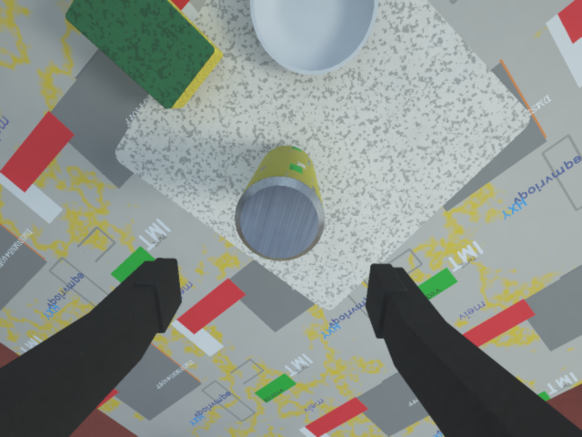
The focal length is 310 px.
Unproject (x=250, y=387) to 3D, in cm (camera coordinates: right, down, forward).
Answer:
(-5.2, 21.8, 40.7)

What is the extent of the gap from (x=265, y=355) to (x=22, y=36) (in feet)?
1.306

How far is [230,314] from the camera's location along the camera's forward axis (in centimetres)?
36.7

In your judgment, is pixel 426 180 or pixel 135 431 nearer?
pixel 426 180

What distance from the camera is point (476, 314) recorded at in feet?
1.179

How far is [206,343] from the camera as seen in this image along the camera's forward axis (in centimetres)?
38.3

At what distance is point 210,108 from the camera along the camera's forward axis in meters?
0.286

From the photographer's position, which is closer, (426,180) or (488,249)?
(426,180)

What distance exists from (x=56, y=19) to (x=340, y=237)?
0.317 metres

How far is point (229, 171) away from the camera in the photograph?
0.306 metres

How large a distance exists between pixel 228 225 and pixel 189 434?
32.7 cm

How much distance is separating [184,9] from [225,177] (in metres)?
0.143

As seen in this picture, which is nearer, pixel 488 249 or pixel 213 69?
pixel 213 69

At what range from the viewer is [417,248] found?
1.087ft

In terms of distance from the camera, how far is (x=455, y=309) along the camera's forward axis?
0.357 metres

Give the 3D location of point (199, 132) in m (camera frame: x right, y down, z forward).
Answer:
(-0.086, -0.080, 0.294)

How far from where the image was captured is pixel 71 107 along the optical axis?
0.947 ft
